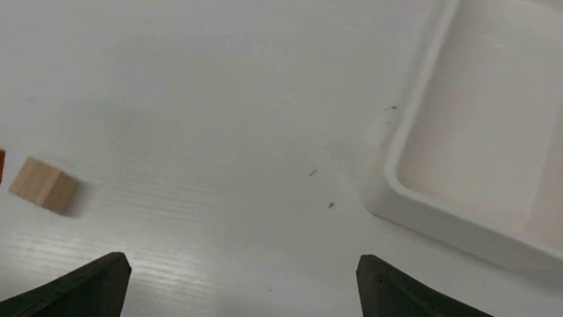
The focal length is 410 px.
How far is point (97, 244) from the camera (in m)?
0.308
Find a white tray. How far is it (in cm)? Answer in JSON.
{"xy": [475, 172], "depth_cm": 32.0}
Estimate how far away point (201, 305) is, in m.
0.298
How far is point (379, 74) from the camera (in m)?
0.340
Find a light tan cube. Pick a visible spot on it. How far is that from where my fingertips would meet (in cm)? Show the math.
Where the fingertips would meet: pixel (240, 263), depth ≈ 14.9 cm
Light tan cube: pixel (40, 183), depth ≈ 28.9 cm
Forward = object depth − fingertip depth = 28.9 − 14.9 = 14.0 cm
Right of the fingertips ≈ -15.0 cm
Down from the fingertips ≈ -3.9 cm
Distance = √(forward² + right² + down²) = √(14.0² + (-15.0)² + (-3.9)²) = 20.9 cm
